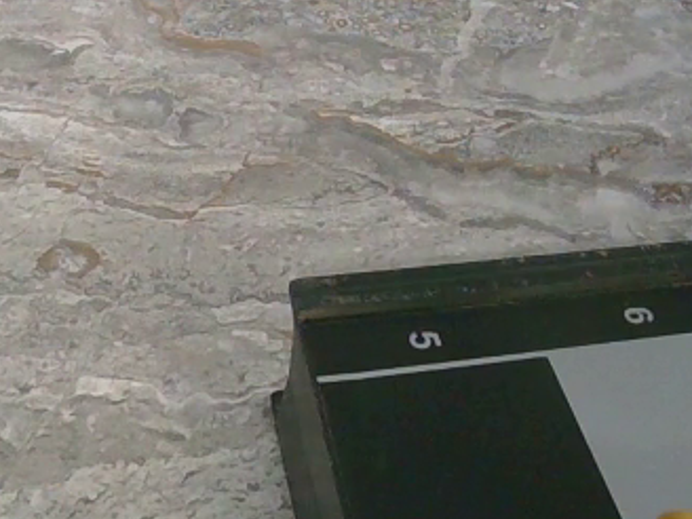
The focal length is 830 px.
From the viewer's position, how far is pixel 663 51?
0.278 metres

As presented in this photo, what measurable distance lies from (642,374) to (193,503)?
0.085 meters

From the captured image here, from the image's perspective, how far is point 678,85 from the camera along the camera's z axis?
0.268 metres

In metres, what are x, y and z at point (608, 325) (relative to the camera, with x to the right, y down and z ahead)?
(0.045, 0.012, 0.151)

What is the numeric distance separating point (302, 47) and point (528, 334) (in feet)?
0.458

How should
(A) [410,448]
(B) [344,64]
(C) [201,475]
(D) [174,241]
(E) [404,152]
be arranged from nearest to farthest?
(A) [410,448] < (C) [201,475] < (D) [174,241] < (E) [404,152] < (B) [344,64]

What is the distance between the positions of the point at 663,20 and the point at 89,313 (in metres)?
0.217

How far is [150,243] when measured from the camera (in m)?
0.198

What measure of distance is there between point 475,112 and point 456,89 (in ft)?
0.035

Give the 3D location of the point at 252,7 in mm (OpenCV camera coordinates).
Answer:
(-31, -82, 264)

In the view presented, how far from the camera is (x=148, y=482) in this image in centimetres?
16.1

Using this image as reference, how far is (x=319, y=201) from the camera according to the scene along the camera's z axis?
0.215 m

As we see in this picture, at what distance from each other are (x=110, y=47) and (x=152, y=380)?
11.6cm

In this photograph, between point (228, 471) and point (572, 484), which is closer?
point (572, 484)

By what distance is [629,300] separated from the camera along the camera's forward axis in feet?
0.510

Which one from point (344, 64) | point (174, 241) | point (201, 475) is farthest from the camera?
point (344, 64)

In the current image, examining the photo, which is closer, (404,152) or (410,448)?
(410,448)

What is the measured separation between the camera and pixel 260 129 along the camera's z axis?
0.229 metres

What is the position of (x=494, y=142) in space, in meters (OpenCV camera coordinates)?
(0.041, -0.033, 0.239)

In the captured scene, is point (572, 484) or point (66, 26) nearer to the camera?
point (572, 484)

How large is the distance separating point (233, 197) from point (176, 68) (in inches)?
2.13

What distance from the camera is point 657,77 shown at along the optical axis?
26.9 cm

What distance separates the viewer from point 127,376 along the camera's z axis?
0.174 m
